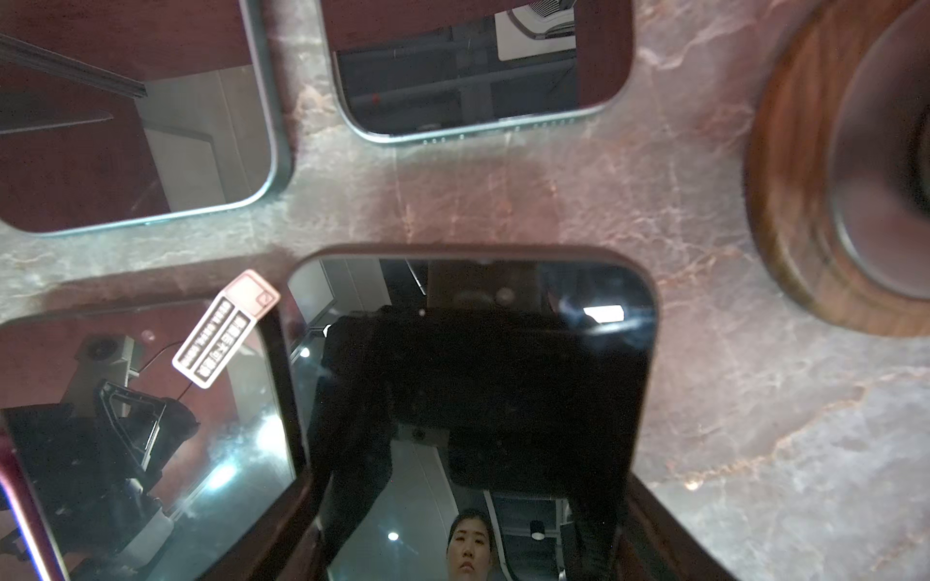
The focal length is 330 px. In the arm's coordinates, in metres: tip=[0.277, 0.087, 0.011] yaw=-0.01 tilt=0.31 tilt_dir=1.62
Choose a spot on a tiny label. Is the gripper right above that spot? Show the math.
Tiny label: at (250, 297)
Where the gripper would land: (455, 468)
Gap right in the picture ≈ -0.052 m
Gap up in the picture ≈ 0.047 m
Picture right, in the arm's axes = (cos(yaw), sin(yaw)) = (cos(-0.01), sin(-0.01)) = (1.000, -0.010)
Picture up, in the arm's axes = (-sin(yaw), cos(yaw)) = (0.010, 1.000)
Move = gap right · picture right + gap up · picture up = -0.052 · (1.000, -0.010) + 0.047 · (0.010, 1.000) = (-0.052, 0.048) m
Target = tip + move = (0.277, 0.087) + (-0.052, 0.048) = (0.225, 0.135) m
Length of the move = √((-0.052)² + 0.048²) = 0.071 m
Lined up (within 0.02 m)? 0.071 ≥ 0.02, so no
